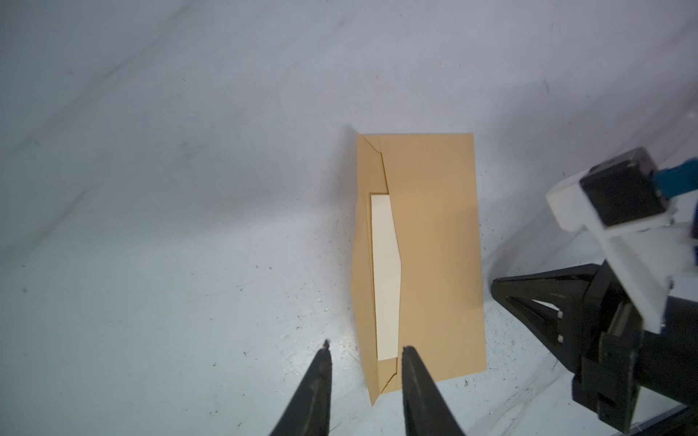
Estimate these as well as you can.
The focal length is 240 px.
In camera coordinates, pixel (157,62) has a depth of 18 centimeters.
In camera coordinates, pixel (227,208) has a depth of 19 centimeters.
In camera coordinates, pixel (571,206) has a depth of 14 centimeters.
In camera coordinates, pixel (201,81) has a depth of 18 centimeters.
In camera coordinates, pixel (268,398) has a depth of 20 centimeters.
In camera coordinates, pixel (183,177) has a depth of 18 centimeters.
